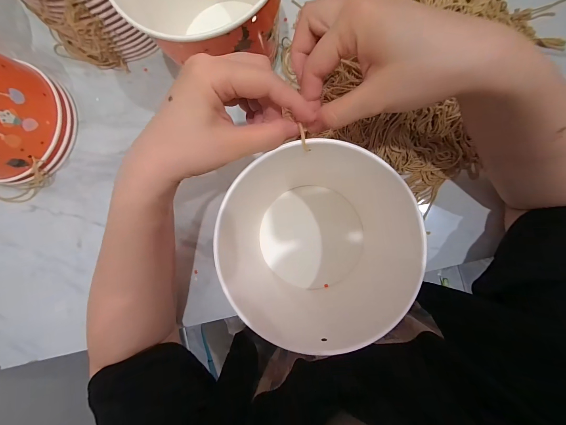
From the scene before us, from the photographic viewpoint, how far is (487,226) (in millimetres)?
322

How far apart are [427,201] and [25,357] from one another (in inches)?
22.97

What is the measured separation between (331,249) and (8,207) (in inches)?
17.66

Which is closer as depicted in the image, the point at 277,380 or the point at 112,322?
the point at 112,322

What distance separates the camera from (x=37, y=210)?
362 mm

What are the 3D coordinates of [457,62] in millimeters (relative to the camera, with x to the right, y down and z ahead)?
(96, -82, 142)

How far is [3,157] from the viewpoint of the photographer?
30.2 centimetres

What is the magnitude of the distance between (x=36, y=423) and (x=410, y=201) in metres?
0.677

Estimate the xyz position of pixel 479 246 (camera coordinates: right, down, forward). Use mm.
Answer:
(246, 42, 324)

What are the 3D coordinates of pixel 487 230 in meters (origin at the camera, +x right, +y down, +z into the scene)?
(0.254, 0.022, 0.321)

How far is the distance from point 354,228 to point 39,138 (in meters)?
0.409

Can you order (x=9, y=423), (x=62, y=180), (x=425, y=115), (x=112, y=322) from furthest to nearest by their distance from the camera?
1. (x=9, y=423)
2. (x=62, y=180)
3. (x=425, y=115)
4. (x=112, y=322)

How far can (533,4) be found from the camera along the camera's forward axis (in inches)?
13.29

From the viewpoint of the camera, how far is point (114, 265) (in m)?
0.217

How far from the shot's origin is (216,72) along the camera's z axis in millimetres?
164

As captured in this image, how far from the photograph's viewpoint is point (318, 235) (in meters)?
0.327

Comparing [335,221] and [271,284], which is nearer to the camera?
[271,284]

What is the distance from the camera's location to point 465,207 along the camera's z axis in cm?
32.7

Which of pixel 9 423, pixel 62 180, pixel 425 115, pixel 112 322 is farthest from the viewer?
pixel 9 423

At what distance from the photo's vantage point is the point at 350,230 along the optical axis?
0.331 m

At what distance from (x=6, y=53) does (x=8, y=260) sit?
0.899ft

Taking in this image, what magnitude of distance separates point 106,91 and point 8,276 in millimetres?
291

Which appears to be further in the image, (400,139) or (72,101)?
(72,101)
